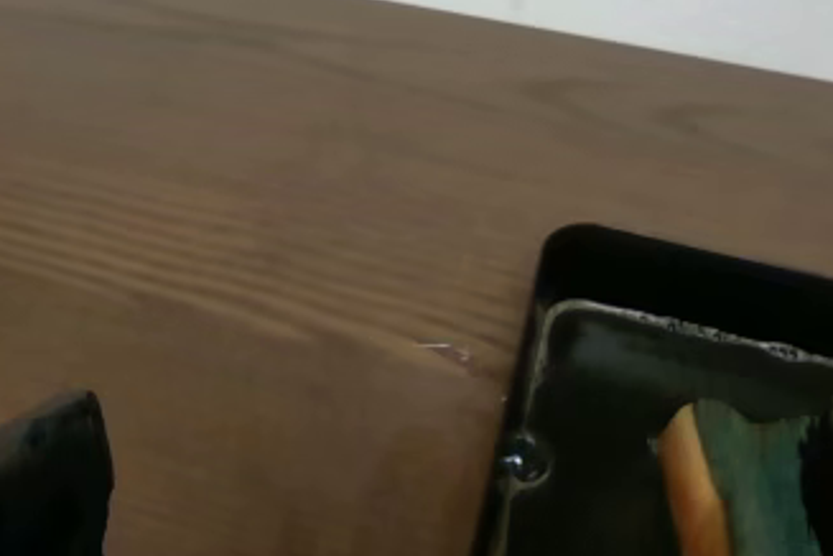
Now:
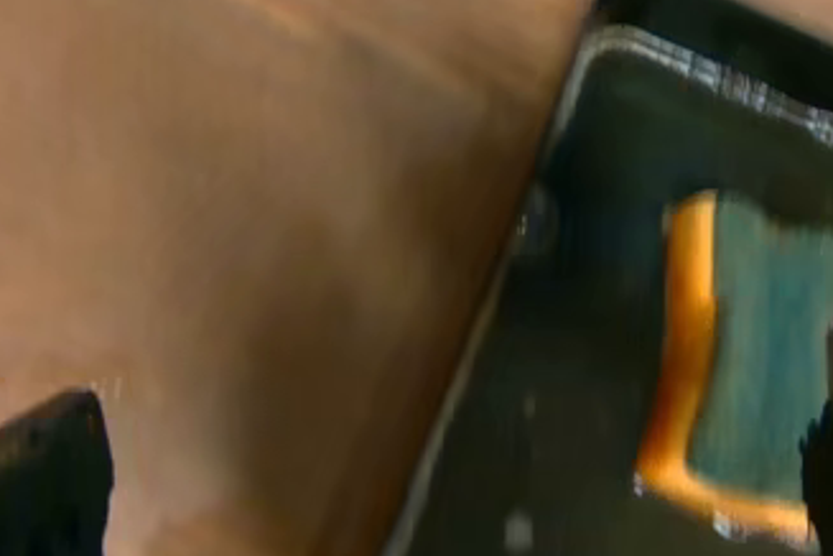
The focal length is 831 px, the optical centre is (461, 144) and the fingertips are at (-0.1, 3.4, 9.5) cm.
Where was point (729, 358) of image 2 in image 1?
[746, 544]
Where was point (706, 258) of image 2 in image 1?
[699, 460]
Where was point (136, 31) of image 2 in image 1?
[133, 349]
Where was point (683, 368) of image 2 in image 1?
out of view
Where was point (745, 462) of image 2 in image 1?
out of view
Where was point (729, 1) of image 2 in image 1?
[653, 240]
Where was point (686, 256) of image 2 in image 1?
[679, 464]
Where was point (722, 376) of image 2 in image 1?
out of view
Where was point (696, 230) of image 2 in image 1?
[682, 439]
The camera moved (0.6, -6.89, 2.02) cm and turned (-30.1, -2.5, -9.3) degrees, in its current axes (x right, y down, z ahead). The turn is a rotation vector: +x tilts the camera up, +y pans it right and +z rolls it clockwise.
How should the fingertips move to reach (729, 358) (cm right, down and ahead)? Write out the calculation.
In image 1: (746, 544)
Lens distortion: small
Corrected for the turn = (746, 544) rotated by (30.1, 2.5, 9.3) degrees = (726, 123)
Disparity in y = 123 - 358 = -235 px
Pixels from centre = 123 - 144 = -21 px
Depth = (focal length · move down - pixels from centre · move ahead) / disparity = (831 · (-6.89) - (-21) · 2.02) / (-235) = (-5725.59 - (-42.42)) / (-235) = -5683.17 / (-235) = 24.2 cm
Right of the camera = (x - centre x) · depth / focal length = (729 - 461) · 24.2 / 831 = 7.8 cm
Down from the camera = (y - centre y) · depth / focal length = (358 - 144) · 24.2 / 831 = 6.2 cm
From the fingertips = (right, down, depth) - fingertips = (7.8, 6.2, 24.2) - (-0.1, 3.4, 9.5) = (7.9, 2.8, 14.7) cm
Would the fingertips close on that exact spot? no
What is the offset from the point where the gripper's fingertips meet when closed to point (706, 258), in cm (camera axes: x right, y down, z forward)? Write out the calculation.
In image 1: (699, 460)
Lens distortion: small
Corrected for the turn = (699, 460) rotated by (30.1, 2.5, 9.3) degrees = (706, 46)
Disparity in y = 46 - 258 = -212 px
Pixels from centre = 46 - 144 = -98 px
Depth = (focal length · move down - pixels from centre · move ahead) / disparity = (831 · (-6.89) - (-98) · 2.02) / (-212) = (-5725.59 - (-197.96)) / (-212) = -5527.63 / (-212) = 26.1 cm
Right of the camera = (x - centre x) · depth / focal length = (706 - 461) · 26.1 / 831 = 7.7 cm
Down from the camera = (y - centre y) · depth / focal length = (258 - 144) · 26.1 / 831 = 3.6 cm
From the fingertips = (right, down, depth) - fingertips = (7.7, 3.6, 26.1) - (-0.1, 3.4, 9.5) = (7.8, 0.2, 16.6) cm
Would the fingertips close on that exact spot? no
